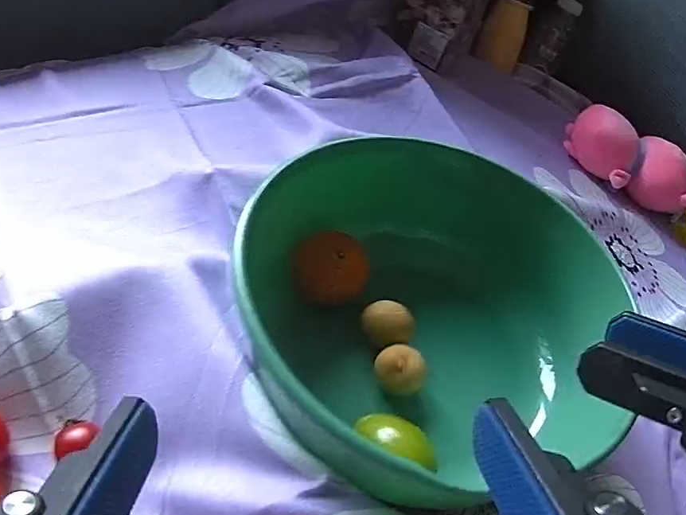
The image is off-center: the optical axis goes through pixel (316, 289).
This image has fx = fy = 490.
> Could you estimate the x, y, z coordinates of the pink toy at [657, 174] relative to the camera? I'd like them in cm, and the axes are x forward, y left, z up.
46.2, -39.1, 12.0
